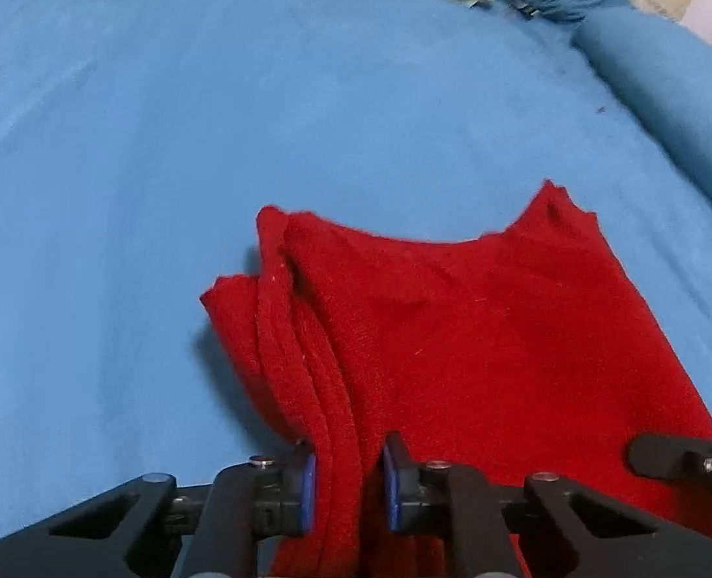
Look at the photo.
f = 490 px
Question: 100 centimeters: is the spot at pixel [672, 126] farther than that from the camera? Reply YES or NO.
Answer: NO.

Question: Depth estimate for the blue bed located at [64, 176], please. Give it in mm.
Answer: Around 239 millimeters.

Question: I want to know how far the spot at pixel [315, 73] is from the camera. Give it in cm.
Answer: Around 41.4 centimeters.

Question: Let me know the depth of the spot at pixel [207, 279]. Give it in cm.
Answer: Around 22.8 centimeters.

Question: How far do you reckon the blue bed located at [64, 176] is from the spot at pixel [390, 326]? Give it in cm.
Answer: Around 20.4 centimeters.

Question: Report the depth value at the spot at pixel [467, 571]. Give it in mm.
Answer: Around 60 millimeters.

